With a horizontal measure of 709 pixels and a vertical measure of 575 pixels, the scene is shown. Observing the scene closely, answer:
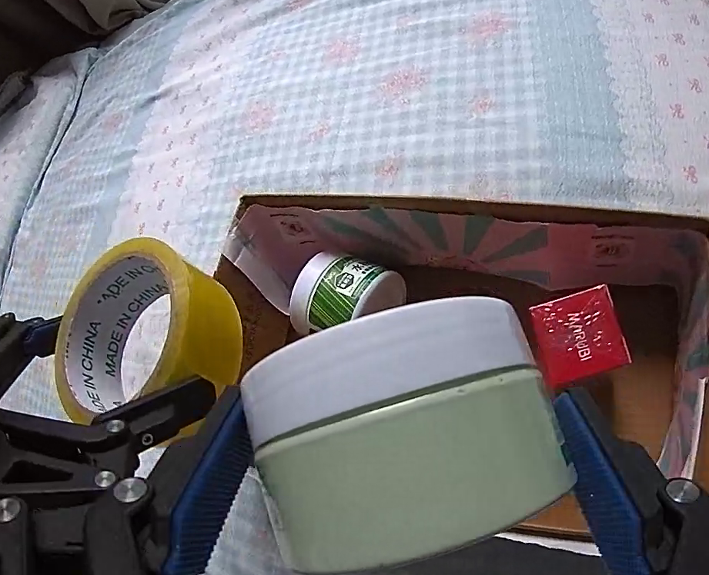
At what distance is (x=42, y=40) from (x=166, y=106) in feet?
2.147

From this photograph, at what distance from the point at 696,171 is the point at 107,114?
843 mm

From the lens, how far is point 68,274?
1.979ft

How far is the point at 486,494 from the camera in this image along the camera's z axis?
71 millimetres

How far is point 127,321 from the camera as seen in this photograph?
0.243 m

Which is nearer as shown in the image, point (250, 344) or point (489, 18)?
point (250, 344)

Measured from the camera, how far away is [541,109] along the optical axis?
358 millimetres

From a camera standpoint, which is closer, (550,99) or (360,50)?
(550,99)

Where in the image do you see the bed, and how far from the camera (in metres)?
[480,54], 0.405 metres

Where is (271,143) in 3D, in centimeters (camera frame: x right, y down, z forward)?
(-9.1, -15.4, 48.6)

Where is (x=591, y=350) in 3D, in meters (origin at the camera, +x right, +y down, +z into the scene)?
(0.109, 0.030, 0.198)

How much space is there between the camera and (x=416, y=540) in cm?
6.9

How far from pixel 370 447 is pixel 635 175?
1.093 feet

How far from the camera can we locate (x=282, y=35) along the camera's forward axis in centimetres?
55.1

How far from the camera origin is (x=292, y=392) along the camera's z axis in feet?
0.277

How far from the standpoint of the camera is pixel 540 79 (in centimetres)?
36.7

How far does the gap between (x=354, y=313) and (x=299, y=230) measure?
0.095m
